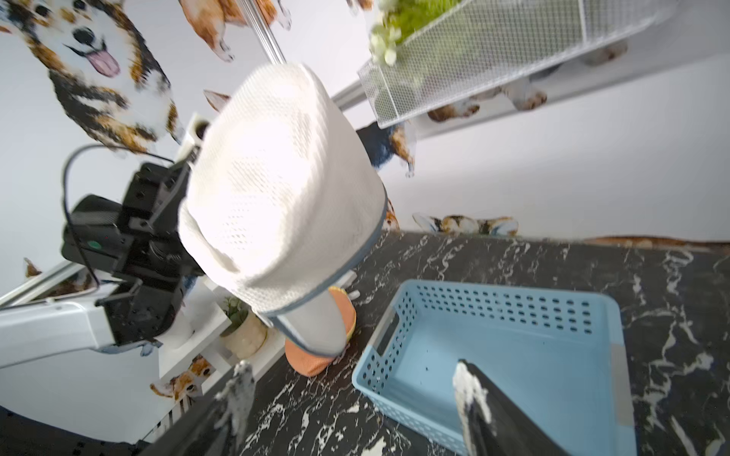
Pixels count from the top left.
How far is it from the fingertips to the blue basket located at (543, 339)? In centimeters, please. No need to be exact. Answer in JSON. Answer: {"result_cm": 42}
